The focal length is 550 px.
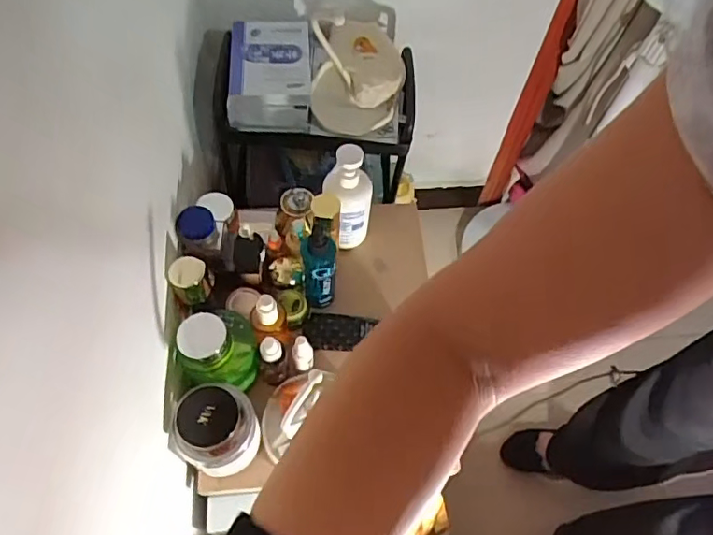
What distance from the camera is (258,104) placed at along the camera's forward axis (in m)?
0.84

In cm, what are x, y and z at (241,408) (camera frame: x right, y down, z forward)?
(-14.2, 17.4, 68.1)

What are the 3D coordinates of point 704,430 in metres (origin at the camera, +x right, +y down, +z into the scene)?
(0.469, 0.220, 0.744)

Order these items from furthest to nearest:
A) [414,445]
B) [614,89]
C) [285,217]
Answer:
[614,89] > [285,217] > [414,445]

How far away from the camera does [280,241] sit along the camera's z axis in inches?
32.72

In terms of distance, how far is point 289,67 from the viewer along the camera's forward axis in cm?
85.3

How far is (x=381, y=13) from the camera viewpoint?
0.94 metres

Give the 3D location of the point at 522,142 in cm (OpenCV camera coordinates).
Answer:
(37.6, -28.2, 124.7)

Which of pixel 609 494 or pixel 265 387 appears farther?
pixel 609 494

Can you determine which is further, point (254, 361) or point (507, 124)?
point (507, 124)

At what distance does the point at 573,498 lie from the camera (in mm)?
1116

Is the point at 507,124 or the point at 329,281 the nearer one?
the point at 329,281

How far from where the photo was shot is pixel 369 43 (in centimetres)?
89.8

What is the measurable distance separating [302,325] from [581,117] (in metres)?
0.68

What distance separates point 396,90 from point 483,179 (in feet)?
1.91

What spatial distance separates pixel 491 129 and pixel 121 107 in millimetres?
841

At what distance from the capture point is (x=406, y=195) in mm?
1281

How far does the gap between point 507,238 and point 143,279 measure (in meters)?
0.47

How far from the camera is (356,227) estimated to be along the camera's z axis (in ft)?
2.74

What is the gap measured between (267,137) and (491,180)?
0.69 metres

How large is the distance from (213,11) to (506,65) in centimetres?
56.5

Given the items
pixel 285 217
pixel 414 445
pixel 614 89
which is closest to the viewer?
pixel 414 445

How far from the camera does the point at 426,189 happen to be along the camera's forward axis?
1.39m
